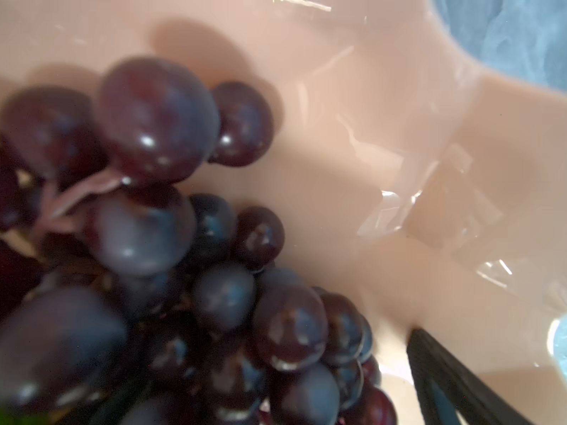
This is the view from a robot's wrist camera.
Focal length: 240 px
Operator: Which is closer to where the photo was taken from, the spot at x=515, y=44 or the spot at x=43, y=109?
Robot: spot at x=43, y=109
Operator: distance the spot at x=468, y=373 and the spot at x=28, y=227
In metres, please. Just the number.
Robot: 0.129
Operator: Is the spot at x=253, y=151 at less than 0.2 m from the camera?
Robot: yes
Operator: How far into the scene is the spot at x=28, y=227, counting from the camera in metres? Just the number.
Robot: 0.068
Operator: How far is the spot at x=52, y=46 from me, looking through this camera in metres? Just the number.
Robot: 0.062
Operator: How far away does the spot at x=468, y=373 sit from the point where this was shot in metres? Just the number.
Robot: 0.068
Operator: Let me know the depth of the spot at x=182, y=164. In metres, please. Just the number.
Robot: 0.060
